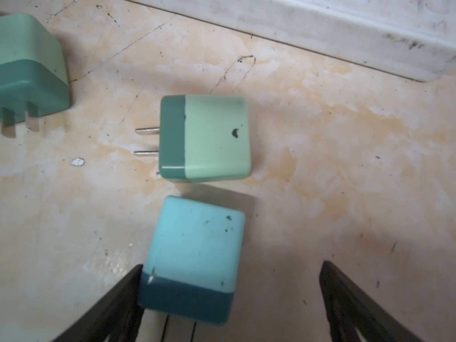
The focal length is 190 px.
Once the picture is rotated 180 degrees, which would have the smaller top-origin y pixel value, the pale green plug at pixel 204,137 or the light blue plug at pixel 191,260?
the light blue plug
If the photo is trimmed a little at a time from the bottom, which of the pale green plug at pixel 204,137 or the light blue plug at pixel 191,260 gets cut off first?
the light blue plug
